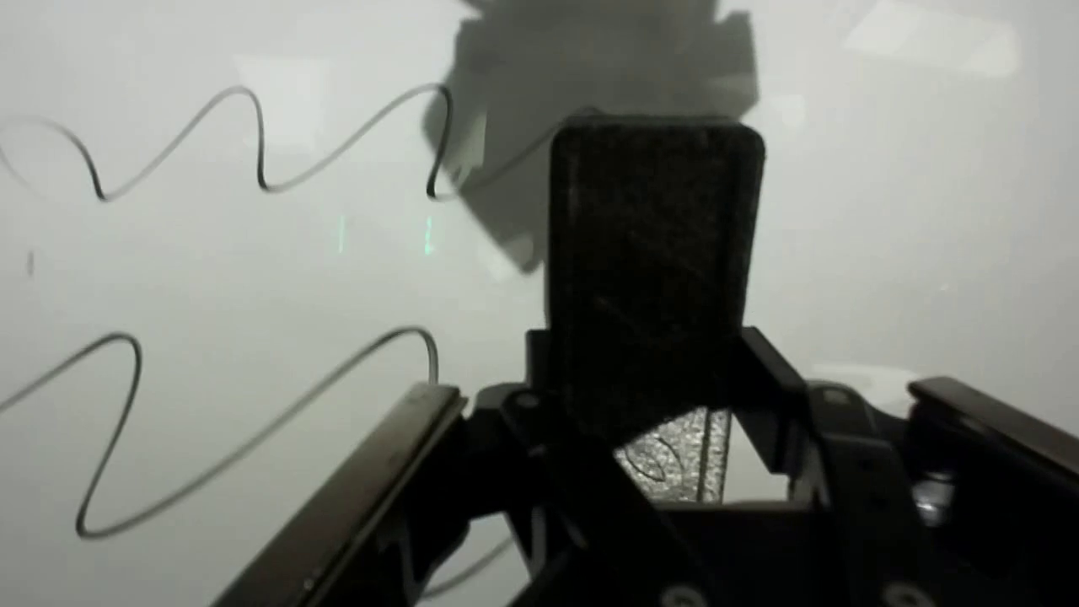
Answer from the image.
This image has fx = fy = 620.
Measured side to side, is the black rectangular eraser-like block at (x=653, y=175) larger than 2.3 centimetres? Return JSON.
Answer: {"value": true}
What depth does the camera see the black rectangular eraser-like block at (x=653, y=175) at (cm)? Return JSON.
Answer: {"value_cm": 14.6}
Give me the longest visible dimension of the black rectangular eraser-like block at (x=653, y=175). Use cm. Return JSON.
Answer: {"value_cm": 7.6}
